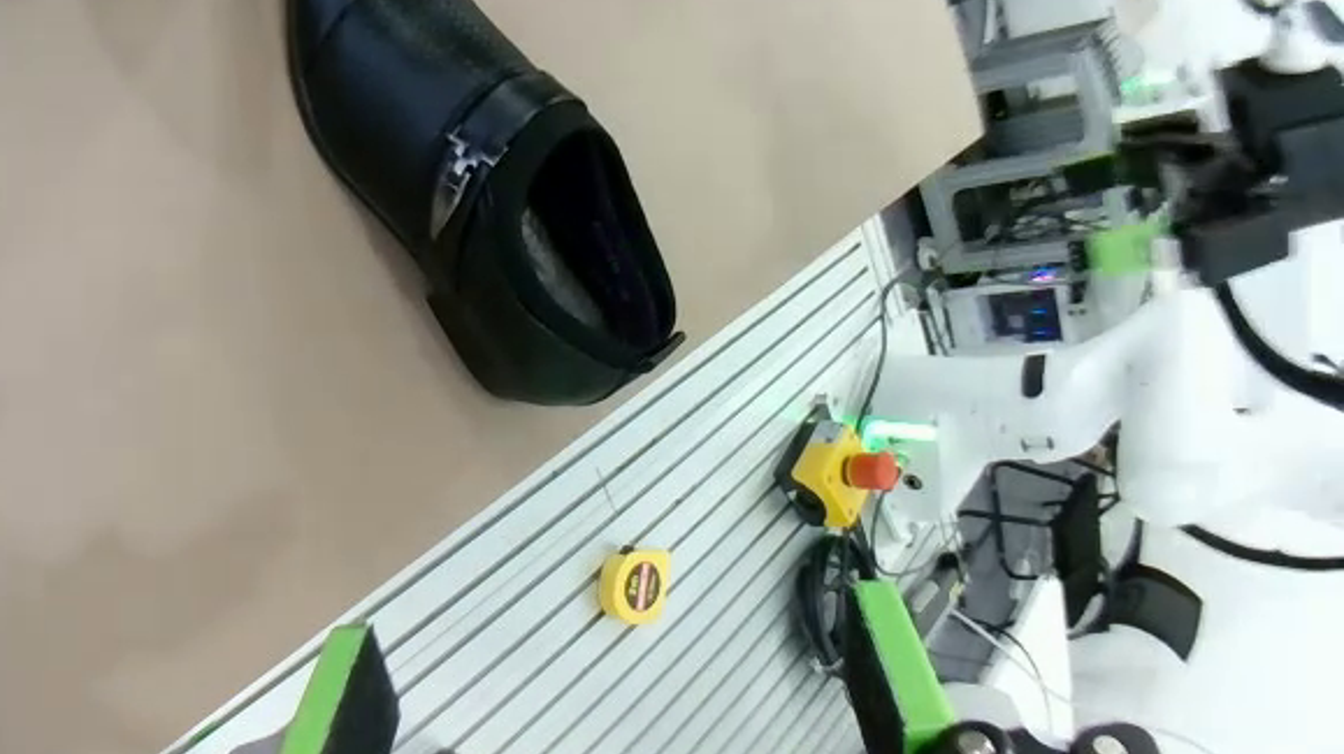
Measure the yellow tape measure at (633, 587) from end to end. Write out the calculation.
Actual size ≈ 6.1 cm
Edges: (633, 548), (633, 625)
Apparent size = 625 − 548 = 77 px
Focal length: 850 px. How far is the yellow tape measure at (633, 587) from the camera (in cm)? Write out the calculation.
Distance from the camera = focal length × actual size ÷ apparent size = 850 × 6.1 ÷ 77 = 67.3 cm
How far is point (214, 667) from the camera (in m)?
0.313
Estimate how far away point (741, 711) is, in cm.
77.5
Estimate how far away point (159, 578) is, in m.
0.300
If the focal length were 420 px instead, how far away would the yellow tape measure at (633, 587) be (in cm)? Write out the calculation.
Distance from the camera = focal length × actual size ÷ apparent size = 420 × 6.1 ÷ 77 = 33.3 cm
